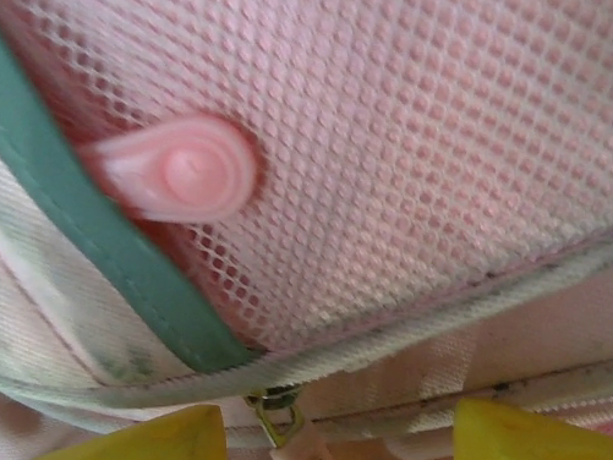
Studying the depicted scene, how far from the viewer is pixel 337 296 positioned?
8.4 centimetres

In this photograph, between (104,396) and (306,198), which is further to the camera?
(104,396)

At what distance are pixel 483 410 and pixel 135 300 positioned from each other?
64mm

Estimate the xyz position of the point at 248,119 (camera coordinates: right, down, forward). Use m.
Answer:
(-0.009, -0.017, 0.073)

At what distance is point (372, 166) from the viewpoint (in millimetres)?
73

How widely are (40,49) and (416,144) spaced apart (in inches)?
2.28

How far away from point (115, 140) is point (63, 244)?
0.02 meters

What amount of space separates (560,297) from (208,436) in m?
0.07

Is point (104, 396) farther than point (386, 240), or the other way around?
point (104, 396)

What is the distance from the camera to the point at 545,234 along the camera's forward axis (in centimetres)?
7.7

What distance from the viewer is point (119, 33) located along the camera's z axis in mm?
72

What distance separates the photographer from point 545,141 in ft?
0.23

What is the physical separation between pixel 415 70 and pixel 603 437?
0.06 meters

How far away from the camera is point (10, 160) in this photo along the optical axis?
3.10 inches

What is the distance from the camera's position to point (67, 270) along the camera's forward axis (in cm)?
8.9

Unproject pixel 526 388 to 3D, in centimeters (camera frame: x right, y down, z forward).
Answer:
(4.4, 3.2, 9.3)

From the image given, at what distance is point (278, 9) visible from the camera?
0.07 m

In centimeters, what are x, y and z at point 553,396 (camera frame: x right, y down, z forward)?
(4.9, 3.3, 9.1)

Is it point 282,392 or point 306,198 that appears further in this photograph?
point 282,392

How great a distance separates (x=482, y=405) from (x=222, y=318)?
49 mm

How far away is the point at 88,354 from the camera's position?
0.317 feet
